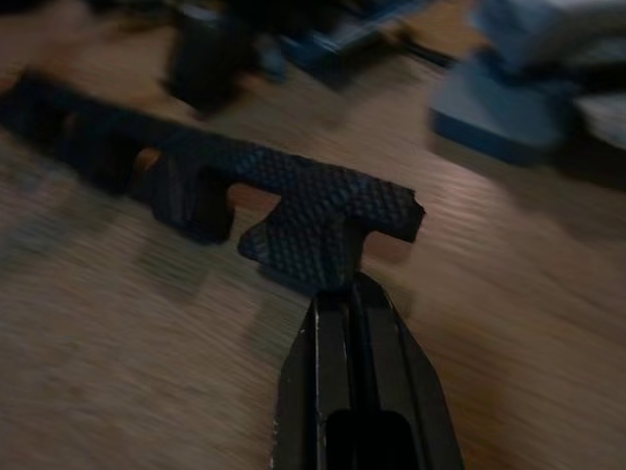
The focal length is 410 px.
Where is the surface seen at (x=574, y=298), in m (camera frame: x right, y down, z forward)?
(0.066, 0.016, 0.104)

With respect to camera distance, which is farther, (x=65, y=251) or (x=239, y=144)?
(x=65, y=251)

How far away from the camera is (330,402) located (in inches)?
2.68

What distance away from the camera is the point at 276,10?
0.572 ft

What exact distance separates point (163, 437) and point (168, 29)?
0.23 meters

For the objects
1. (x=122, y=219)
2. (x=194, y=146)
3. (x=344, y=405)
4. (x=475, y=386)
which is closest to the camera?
(x=344, y=405)

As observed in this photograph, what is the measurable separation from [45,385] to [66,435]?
1.9 cm

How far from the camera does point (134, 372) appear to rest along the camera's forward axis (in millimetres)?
118

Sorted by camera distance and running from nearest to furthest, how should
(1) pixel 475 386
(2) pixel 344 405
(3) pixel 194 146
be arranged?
(2) pixel 344 405
(1) pixel 475 386
(3) pixel 194 146

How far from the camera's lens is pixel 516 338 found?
0.10 m

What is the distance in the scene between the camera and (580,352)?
9.6 cm

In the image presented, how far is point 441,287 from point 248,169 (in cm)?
6.3

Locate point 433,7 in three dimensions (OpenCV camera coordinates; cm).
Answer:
(5.5, -10.3, 18.5)

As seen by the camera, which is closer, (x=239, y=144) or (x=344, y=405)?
(x=344, y=405)

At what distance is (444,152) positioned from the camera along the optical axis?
141mm

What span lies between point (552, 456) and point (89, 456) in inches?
4.35

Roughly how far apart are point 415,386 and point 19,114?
0.629ft

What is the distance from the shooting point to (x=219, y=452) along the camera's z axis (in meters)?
0.10

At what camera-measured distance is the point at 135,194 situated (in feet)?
0.51

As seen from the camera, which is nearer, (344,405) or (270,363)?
(344,405)

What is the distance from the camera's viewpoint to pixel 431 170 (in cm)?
13.9

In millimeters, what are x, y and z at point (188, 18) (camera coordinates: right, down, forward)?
(-54, -94, 178)

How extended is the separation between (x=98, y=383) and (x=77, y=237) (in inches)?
2.49
